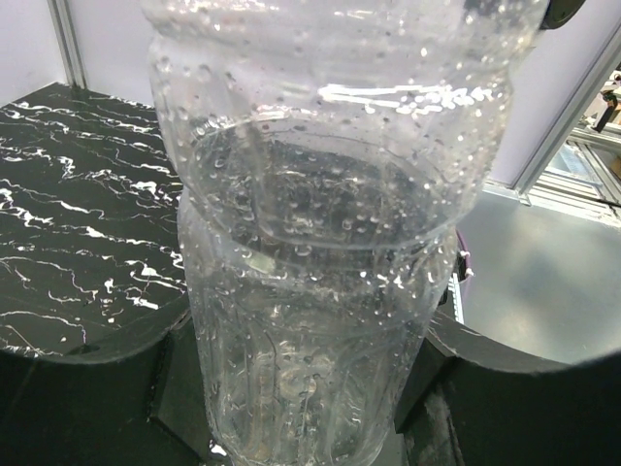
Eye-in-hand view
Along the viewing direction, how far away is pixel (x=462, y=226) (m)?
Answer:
0.689m.
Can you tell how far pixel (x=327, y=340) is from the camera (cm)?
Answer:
8.6cm.
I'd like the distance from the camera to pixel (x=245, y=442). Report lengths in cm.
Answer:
10.1cm.
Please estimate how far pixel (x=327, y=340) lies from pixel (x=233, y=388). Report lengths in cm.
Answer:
3.0cm.
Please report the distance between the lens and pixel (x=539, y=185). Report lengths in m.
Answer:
0.842m.
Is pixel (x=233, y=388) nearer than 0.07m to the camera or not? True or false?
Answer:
False.
